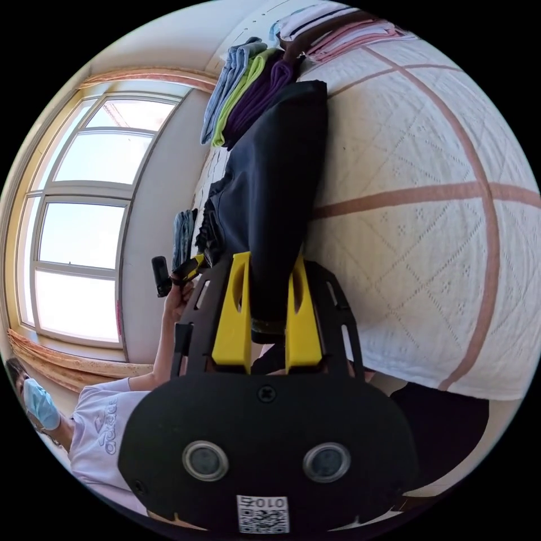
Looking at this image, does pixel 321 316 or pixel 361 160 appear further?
pixel 361 160

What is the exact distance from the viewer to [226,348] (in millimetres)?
63

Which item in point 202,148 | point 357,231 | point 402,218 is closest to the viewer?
point 402,218

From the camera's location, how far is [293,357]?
0.202ft

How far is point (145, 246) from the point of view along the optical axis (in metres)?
1.064

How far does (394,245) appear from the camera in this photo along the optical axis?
101mm

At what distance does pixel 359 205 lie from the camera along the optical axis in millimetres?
124

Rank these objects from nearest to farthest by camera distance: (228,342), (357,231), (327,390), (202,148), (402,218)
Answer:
(327,390), (228,342), (402,218), (357,231), (202,148)

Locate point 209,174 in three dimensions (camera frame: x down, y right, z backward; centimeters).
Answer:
(-59.3, -35.2, -77.2)

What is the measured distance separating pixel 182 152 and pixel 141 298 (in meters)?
1.369

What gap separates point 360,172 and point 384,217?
0.054 meters

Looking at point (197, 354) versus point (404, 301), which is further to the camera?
point (404, 301)

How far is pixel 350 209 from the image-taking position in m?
0.132

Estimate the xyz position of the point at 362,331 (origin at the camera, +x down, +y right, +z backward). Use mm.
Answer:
(52, 86, -129)

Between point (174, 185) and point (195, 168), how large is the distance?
0.826 feet

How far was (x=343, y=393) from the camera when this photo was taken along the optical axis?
0.044 m

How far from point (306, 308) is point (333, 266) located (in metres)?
0.087

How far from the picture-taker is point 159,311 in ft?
3.759

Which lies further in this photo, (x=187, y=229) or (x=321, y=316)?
(x=187, y=229)

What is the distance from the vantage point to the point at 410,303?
3.59 inches

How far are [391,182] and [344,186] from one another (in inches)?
1.93

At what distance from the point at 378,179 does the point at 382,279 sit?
8.9 cm

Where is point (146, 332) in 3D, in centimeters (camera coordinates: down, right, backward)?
(49.0, -108.7, -108.1)
